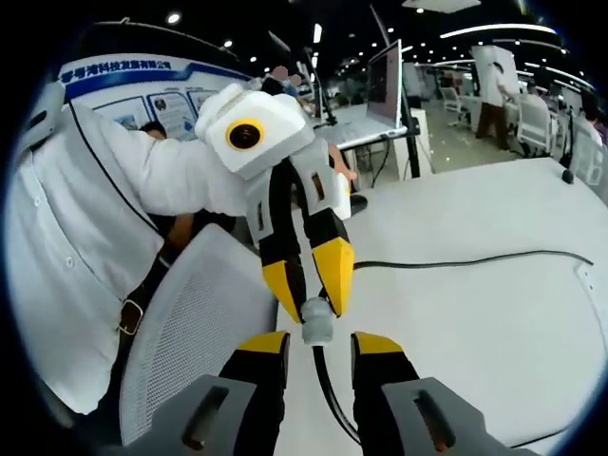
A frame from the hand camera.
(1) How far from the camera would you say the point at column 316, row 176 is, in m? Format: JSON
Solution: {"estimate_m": 0.141}
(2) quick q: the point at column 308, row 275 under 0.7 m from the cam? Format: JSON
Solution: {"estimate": true}
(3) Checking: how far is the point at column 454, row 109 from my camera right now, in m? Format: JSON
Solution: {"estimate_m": 2.540}
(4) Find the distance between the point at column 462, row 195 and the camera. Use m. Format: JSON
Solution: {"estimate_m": 0.381}
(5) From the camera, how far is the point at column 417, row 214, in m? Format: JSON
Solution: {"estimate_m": 0.388}
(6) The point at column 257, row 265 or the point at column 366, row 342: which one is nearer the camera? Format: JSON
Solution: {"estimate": "point at column 366, row 342"}
